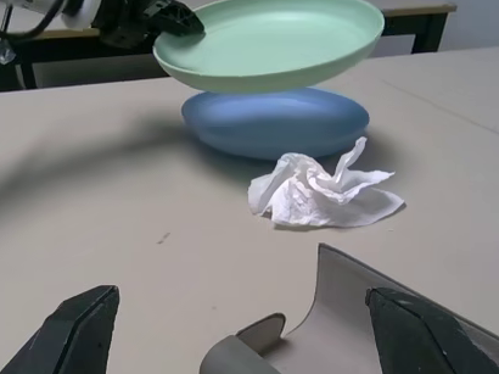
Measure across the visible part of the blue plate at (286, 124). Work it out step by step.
Actual span ≈ 17.7 cm
Endpoints: (187, 129), (368, 120)
Span in pixels = √((368 - 187)² + (129 - 120)²) = 181 px
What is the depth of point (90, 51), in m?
1.01
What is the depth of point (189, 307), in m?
0.28
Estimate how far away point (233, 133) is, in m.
0.49
